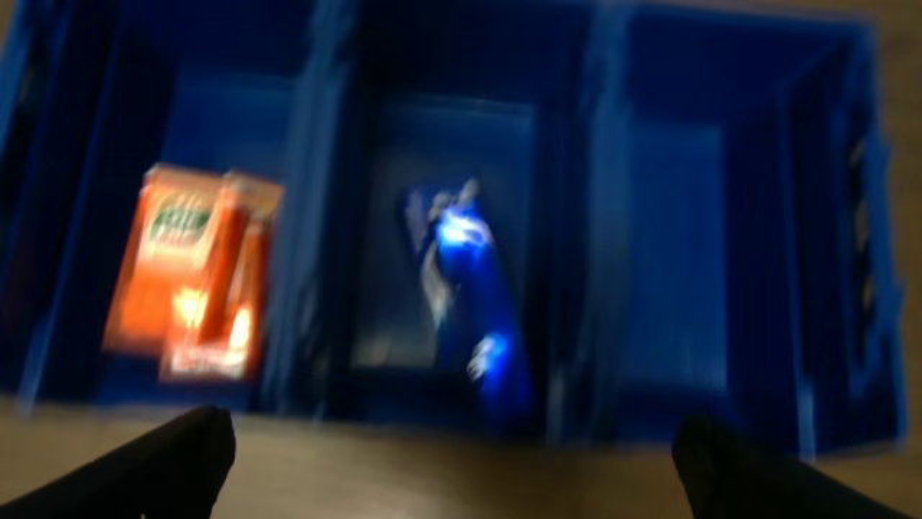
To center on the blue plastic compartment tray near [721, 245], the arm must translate right.
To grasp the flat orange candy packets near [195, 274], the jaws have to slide left.
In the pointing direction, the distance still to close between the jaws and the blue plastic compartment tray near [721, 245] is 5.7 in.
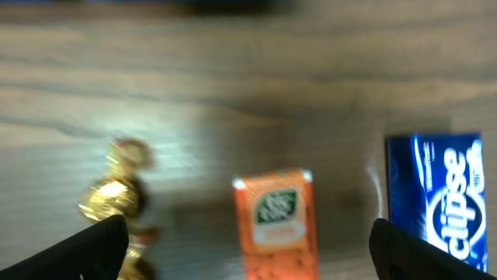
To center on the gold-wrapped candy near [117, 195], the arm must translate left.
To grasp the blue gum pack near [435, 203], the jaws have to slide right.
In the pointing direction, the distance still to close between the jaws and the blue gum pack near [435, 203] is 1.2 in.
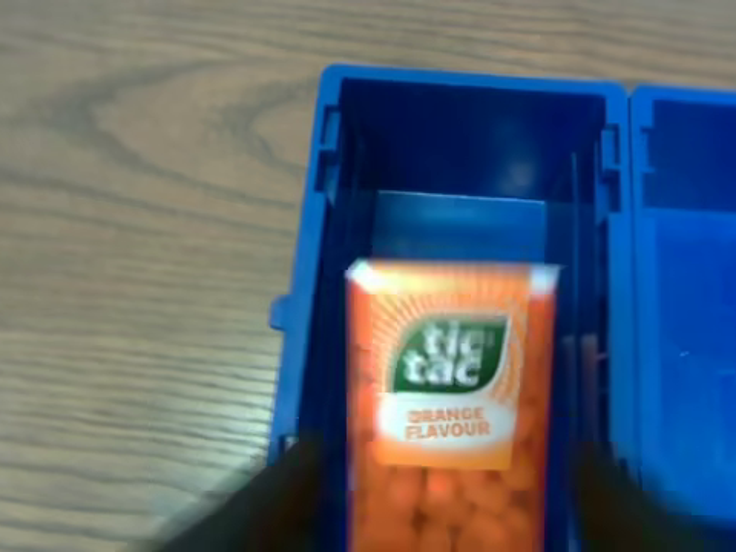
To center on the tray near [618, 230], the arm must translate right.
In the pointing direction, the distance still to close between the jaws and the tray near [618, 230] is 2.8 in.
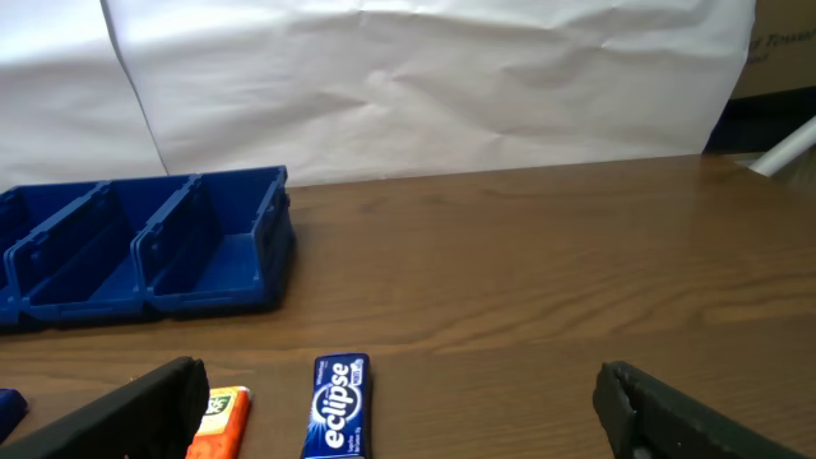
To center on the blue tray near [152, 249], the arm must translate left.
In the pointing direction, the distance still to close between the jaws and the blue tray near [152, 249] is 9.0 in.
